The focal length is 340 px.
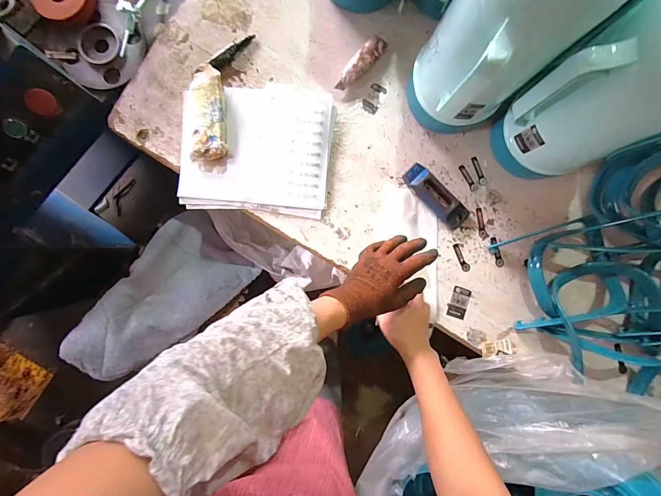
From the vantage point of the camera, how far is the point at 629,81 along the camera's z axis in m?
0.371

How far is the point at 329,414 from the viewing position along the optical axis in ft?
2.246

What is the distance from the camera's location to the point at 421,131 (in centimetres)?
61.7

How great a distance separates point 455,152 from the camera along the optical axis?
2.037ft

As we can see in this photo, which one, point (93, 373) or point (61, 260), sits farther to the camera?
point (61, 260)

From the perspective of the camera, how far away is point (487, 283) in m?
0.617

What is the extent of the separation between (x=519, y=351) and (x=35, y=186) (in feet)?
3.086

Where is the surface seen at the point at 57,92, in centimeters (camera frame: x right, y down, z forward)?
(-45.1, -25.7, 54.5)

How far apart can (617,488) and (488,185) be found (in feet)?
1.571

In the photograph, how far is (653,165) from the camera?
0.590 meters

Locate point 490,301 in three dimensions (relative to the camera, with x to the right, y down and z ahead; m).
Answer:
(0.292, 0.097, 0.619)

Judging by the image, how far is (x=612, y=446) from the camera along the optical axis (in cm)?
48.0

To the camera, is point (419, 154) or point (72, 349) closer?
point (419, 154)

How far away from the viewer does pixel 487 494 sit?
0.345m

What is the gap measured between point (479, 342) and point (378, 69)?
1.741ft

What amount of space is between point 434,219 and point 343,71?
0.313 m

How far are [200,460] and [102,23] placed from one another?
2.422 feet

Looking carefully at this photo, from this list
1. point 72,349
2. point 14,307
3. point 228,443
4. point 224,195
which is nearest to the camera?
point 228,443

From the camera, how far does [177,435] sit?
21.6 centimetres

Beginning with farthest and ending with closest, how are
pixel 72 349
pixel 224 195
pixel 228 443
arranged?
pixel 72 349 → pixel 224 195 → pixel 228 443

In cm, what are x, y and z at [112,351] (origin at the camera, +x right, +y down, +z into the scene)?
(-47.6, 22.5, 73.0)

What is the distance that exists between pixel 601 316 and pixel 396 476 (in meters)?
0.462

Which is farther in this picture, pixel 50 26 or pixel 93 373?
pixel 93 373
